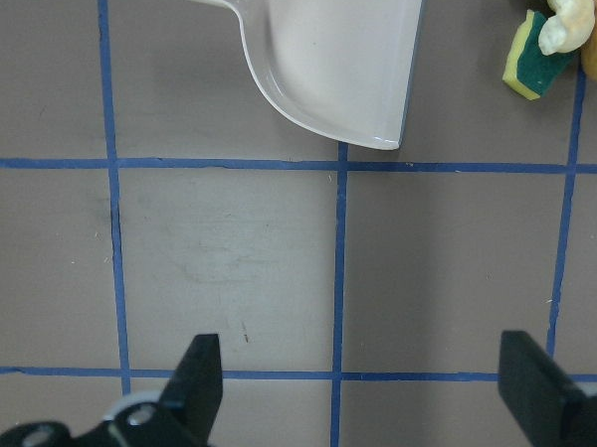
[request] In this image, is the beige dustpan less than 70 centimetres from the tips of the fingers?
[reply] Yes
